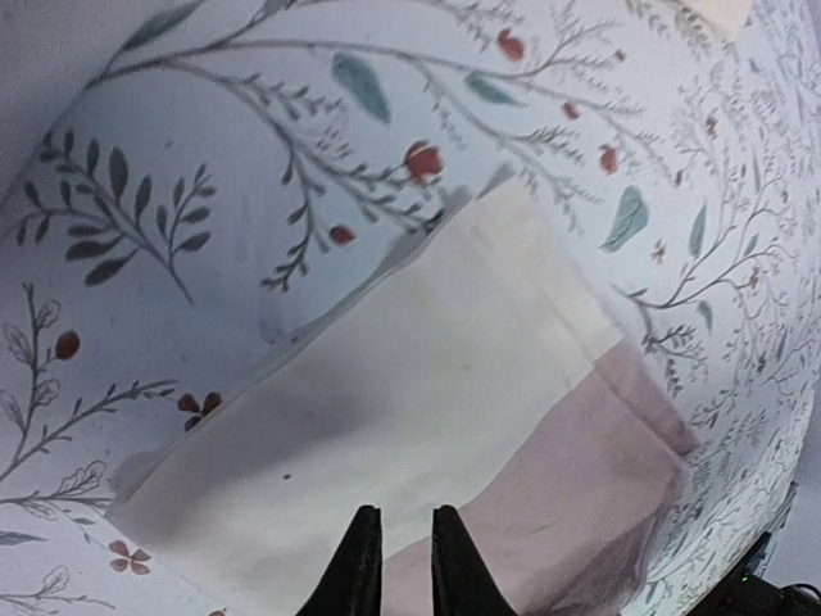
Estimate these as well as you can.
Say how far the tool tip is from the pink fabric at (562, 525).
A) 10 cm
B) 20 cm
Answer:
A)
